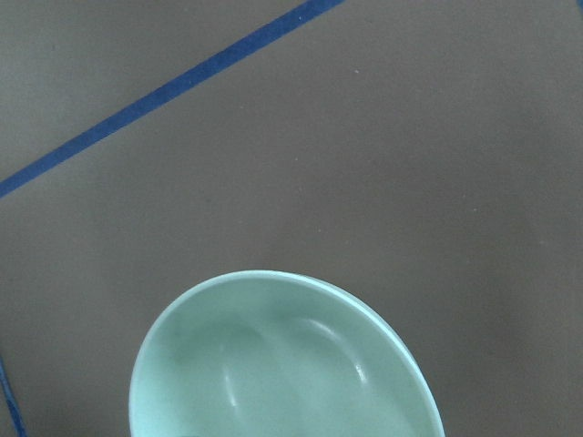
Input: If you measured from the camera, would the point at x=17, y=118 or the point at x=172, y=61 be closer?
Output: The point at x=172, y=61.
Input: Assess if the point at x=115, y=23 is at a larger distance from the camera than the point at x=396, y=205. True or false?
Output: True.
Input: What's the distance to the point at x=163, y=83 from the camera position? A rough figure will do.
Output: 245mm.
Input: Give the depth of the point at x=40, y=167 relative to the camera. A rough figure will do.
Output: 280mm.
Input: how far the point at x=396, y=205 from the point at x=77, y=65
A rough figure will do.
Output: 216mm.
